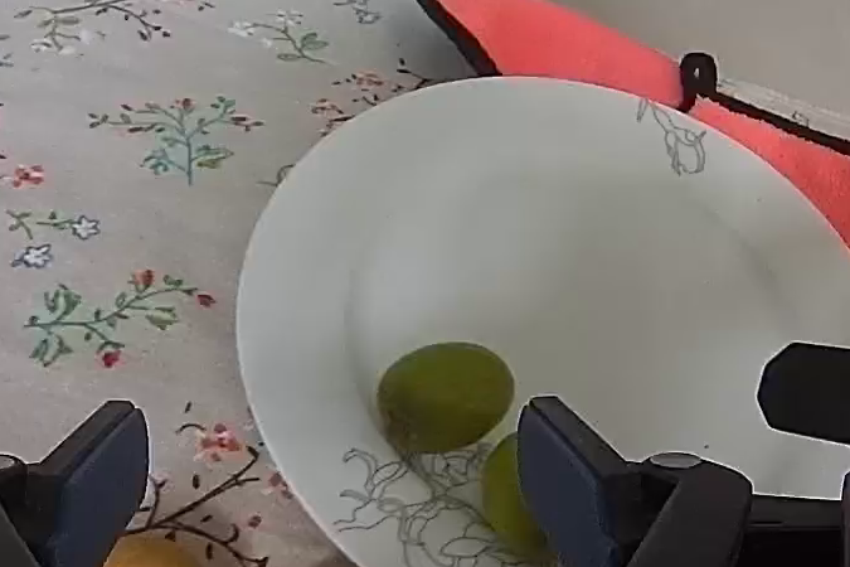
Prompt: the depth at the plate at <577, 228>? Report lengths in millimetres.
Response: 300 millimetres

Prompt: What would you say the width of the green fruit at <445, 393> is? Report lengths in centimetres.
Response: 3.4 centimetres

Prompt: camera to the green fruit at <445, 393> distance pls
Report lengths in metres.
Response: 0.227 metres

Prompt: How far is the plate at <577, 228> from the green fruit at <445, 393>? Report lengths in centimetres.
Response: 9.7 centimetres

